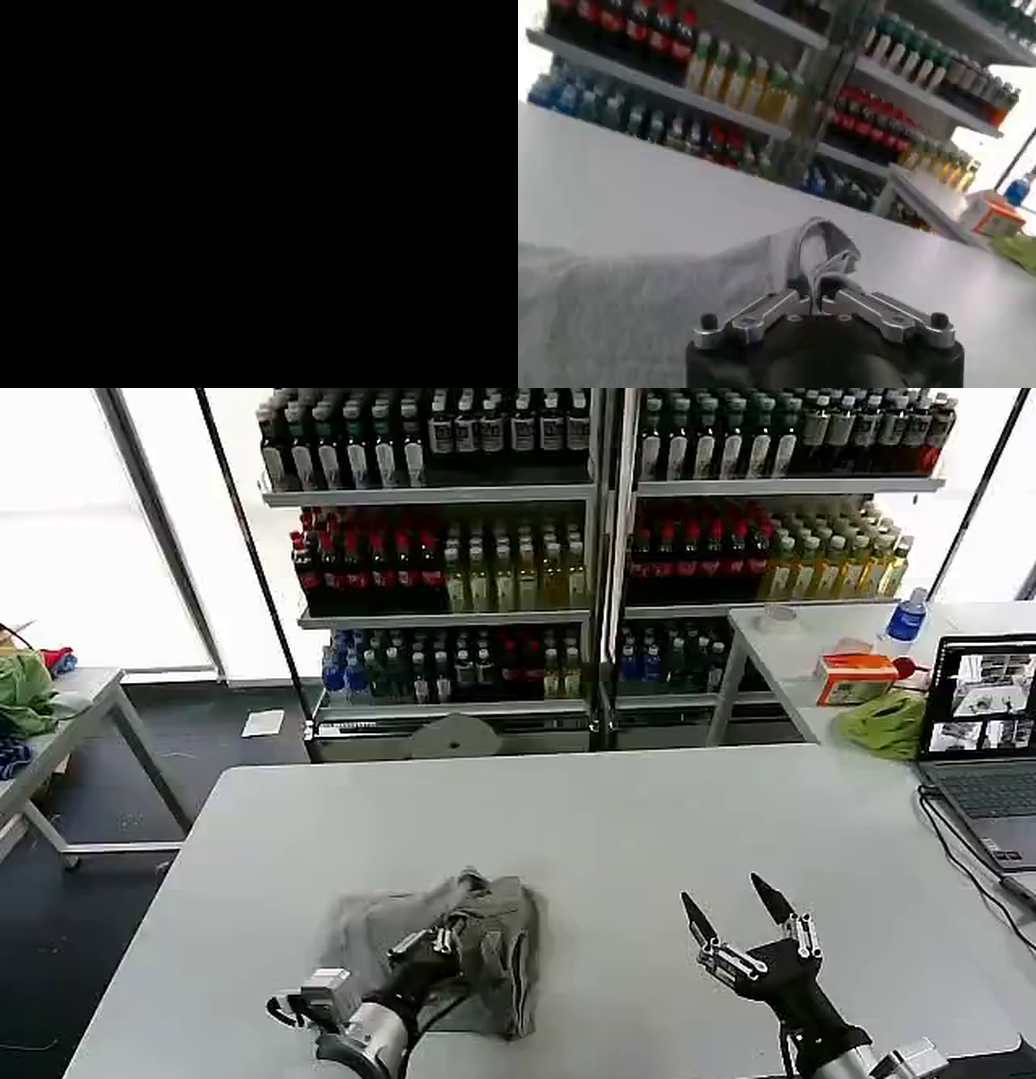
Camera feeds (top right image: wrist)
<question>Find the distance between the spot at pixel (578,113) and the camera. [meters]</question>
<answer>1.203m from the camera.</answer>
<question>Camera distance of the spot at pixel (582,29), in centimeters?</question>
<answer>Approximately 113.0cm.</answer>
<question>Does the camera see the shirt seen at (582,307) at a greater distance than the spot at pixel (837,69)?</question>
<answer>no</answer>
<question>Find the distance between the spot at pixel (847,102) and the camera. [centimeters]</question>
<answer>Approximately 140.4cm.</answer>
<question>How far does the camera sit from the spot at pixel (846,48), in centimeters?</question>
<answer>Depth: 116.4cm.</answer>
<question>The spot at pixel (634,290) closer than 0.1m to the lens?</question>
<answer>no</answer>
